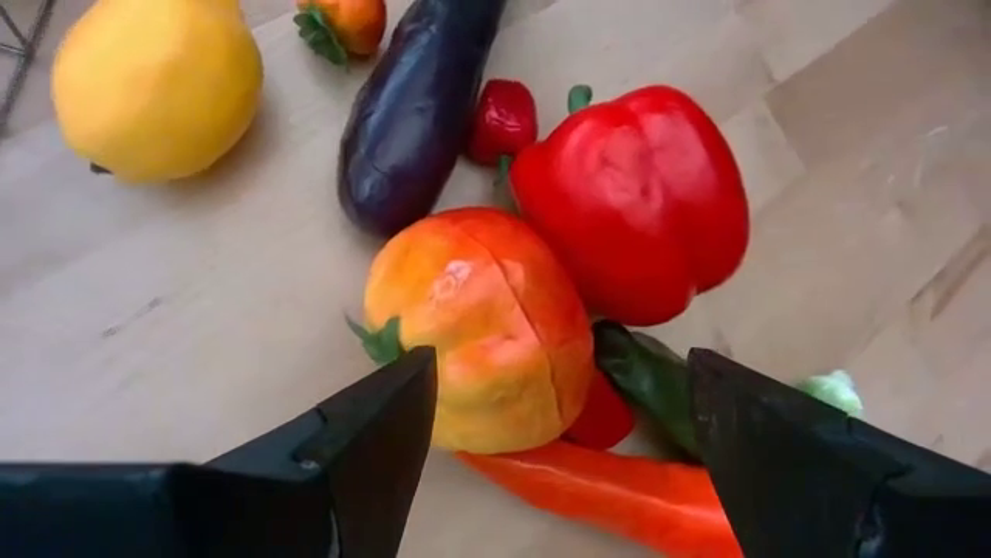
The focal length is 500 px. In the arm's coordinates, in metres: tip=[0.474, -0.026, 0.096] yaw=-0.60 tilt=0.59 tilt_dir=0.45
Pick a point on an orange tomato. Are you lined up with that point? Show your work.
Orange tomato: pixel (473, 341)
Spot straight below the gripper: (508, 370)
Error right in the picture ≈ -0.009 m
Error up in the picture ≈ 0.008 m
Picture right, in the arm's axes = (cos(yaw), sin(yaw)) = (cos(-0.60), sin(-0.60)) = (0.825, -0.565)
Picture up, in the arm's axes = (-sin(yaw), cos(yaw)) = (0.565, 0.825)
Move = error right × picture right + error up × picture up = -0.009 × (0.825, -0.565) + 0.008 × (0.565, 0.825) = (-0.003, 0.012) m
New position = tip + move = (0.474, -0.026) + (-0.003, 0.012) = (0.471, -0.014) m
Length of the move = √((-0.003)² + 0.012²) = 0.012 m
Lined up (within 0.02 m)? 0.012 < 0.02, so yes
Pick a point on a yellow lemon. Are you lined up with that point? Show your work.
Yellow lemon: pixel (157, 84)
Spot straight below the gripper: (508, 370)
Error right in the picture ≈ -0.096 m
Error up in the picture ≈ 0.080 m
Picture right, in the arm's axes = (cos(yaw), sin(yaw)) = (cos(-0.60), sin(-0.60)) = (0.825, -0.565)
Picture up, in the arm's axes = (-sin(yaw), cos(yaw)) = (0.565, 0.825)
Move = error right × picture right + error up × picture up = -0.096 × (0.825, -0.565) + 0.080 × (0.565, 0.825) = (-0.034, 0.120) m
New position = tip + move = (0.474, -0.026) + (-0.034, 0.120) = (0.440, 0.094) m
Length of the move = √((-0.034)² + 0.120²) = 0.125 m
Lined up (within 0.02 m)? 0.125 ≥ 0.02, so no
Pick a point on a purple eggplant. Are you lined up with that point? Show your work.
Purple eggplant: pixel (411, 115)
Spot straight below the gripper: (508, 370)
Error right in the picture ≈ -0.024 m
Error up in the picture ≈ 0.083 m
Picture right, in the arm's axes = (cos(yaw), sin(yaw)) = (cos(-0.60), sin(-0.60)) = (0.825, -0.565)
Picture up, in the arm's axes = (-sin(yaw), cos(yaw)) = (0.565, 0.825)
Move = error right × picture right + error up × picture up = -0.024 × (0.825, -0.565) + 0.083 × (0.565, 0.825) = (0.027, 0.082) m
New position = tip + move = (0.474, -0.026) + (0.027, 0.082) = (0.501, 0.056) m
Length of the move = √(0.027² + 0.082²) = 0.086 m
Lined up (within 0.02 m)? 0.086 ≥ 0.02, so no
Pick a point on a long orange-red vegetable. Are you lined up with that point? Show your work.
Long orange-red vegetable: pixel (620, 496)
Spot straight below the gripper: (508, 370)
Error right in the picture ≈ 0.059 m
Error up in the picture ≈ -0.048 m
Picture right, in the arm's axes = (cos(yaw), sin(yaw)) = (cos(-0.60), sin(-0.60)) = (0.825, -0.565)
Picture up, in the arm's axes = (-sin(yaw), cos(yaw)) = (0.565, 0.825)
Move = error right × picture right + error up × picture up = 0.059 × (0.825, -0.565) + (-0.048) × (0.565, 0.825) = (0.022, -0.073) m
New position = tip + move = (0.474, -0.026) + (0.022, -0.073) = (0.496, -0.099) m
Length of the move = √(0.022² + (-0.073)²) = 0.076 m
Lined up (within 0.02 m)? 0.076 ≥ 0.02, so no
